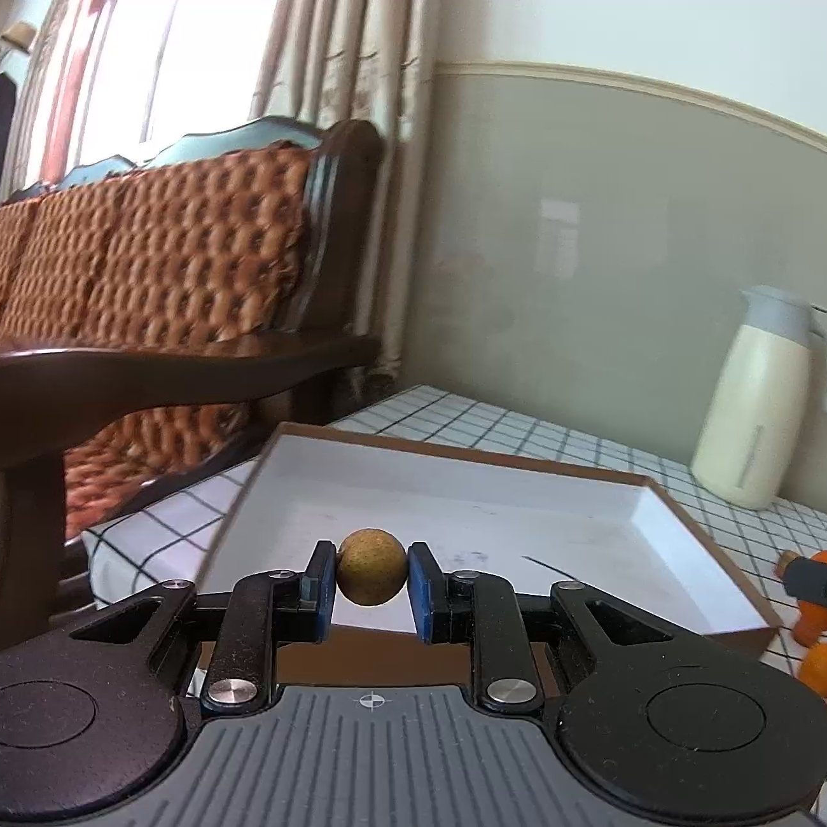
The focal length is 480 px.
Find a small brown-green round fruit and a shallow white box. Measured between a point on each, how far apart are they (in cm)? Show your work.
Small brown-green round fruit: pixel (371, 567), depth ≈ 12.7 cm
Shallow white box: pixel (500, 509), depth ≈ 38.0 cm
Offset across the image ≈ 10.8 cm
Depth offset = 38.0 - 12.7 = 25.3 cm
Total distance = √(offset across the image² + depth offset²) = √(10.8² + 25.3²) = 27.5 cm
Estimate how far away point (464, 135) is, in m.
0.628
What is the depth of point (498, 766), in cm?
4.6
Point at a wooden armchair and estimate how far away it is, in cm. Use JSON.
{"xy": [119, 319], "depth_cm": 73.1}
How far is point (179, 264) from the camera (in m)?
0.673
